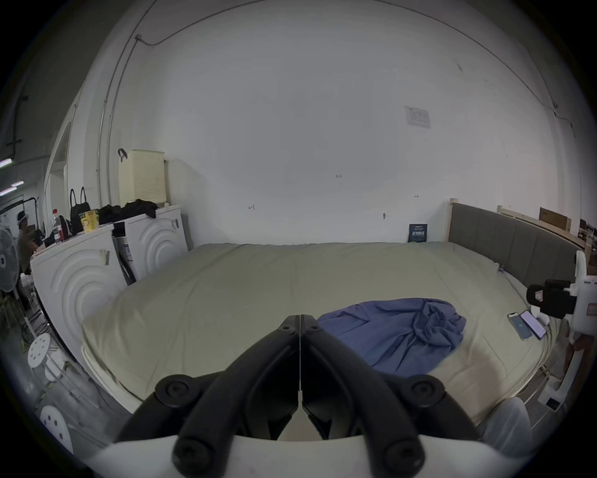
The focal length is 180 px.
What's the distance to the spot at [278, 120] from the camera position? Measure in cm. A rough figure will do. ~108 cm.
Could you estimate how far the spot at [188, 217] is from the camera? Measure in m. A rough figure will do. ~1.37 m.
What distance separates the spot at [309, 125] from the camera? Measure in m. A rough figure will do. ~1.07 m.
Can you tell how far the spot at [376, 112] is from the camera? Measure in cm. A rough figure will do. ~98 cm.
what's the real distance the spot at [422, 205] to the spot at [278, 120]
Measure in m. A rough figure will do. ~1.25 m.
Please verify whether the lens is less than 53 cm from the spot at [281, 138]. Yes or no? No.
